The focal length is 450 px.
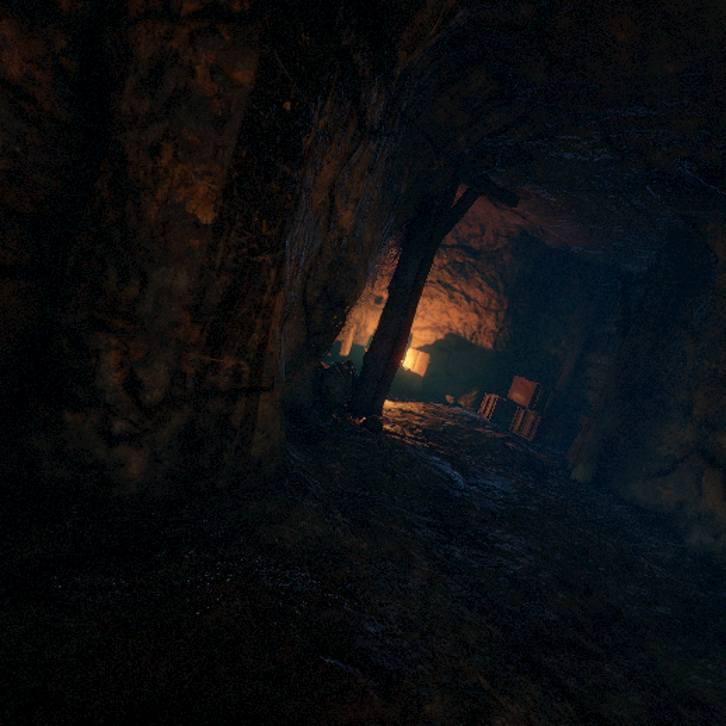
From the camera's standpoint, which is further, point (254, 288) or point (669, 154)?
point (669, 154)

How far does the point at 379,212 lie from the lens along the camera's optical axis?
5.60m

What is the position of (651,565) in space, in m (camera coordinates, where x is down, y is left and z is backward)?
(2.29, -3.25, -4.97)

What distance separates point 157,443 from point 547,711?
2776mm

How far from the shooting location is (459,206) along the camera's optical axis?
7.32 metres

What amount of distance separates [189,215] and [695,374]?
6.83 metres

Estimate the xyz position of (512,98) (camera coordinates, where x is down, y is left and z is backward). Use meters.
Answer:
(-2.98, -1.69, -5.12)

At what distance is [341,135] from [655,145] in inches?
154

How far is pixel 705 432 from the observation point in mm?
5995

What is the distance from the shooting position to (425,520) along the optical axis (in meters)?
4.32

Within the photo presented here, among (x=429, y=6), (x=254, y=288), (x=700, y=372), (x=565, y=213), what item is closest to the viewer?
(x=254, y=288)

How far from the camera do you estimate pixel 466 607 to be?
2908mm

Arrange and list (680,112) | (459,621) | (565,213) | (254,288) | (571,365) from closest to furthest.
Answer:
(459,621), (254,288), (680,112), (565,213), (571,365)

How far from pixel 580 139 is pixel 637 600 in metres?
5.08

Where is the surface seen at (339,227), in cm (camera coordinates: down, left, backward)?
(-138, 24, -464)

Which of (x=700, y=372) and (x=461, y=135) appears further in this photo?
(x=700, y=372)

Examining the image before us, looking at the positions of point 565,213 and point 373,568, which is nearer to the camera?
point 373,568

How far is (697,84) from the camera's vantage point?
4.01 meters

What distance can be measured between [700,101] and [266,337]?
456cm

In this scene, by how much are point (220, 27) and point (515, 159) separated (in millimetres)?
5053

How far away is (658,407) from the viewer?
7747 mm

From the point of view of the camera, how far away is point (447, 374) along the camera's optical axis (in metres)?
11.9

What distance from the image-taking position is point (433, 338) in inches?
479
